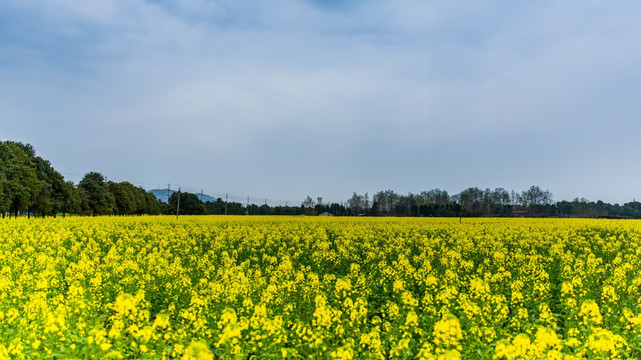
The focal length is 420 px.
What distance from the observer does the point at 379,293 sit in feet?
39.2

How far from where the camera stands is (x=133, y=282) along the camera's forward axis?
11016mm

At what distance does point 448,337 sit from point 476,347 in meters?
1.71

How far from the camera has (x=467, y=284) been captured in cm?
1130

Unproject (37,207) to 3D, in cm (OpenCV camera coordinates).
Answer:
(-3923, 381, 5797)

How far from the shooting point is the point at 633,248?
77.2ft

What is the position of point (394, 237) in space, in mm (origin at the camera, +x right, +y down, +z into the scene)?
(4756, 3696, 26875)

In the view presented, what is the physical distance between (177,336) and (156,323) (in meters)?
0.76

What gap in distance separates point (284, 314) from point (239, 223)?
30.6m

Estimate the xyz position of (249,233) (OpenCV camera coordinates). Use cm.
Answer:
(-451, 340, 2658)

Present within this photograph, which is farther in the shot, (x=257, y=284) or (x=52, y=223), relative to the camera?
(x=52, y=223)

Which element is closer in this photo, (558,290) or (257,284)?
(257,284)

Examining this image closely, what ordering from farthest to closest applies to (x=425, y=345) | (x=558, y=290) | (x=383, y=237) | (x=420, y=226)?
(x=420, y=226) > (x=383, y=237) > (x=558, y=290) > (x=425, y=345)

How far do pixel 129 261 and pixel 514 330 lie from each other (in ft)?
35.2

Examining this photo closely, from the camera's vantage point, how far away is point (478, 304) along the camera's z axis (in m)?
9.04

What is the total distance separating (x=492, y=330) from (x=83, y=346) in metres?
6.24

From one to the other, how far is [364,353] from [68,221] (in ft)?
113

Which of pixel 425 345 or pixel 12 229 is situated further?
pixel 12 229

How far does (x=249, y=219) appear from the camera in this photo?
48281 mm

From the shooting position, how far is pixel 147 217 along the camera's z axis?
4981 cm

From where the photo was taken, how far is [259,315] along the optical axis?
262 inches

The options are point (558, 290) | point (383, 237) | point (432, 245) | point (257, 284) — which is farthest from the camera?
point (383, 237)

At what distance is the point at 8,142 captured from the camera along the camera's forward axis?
187ft
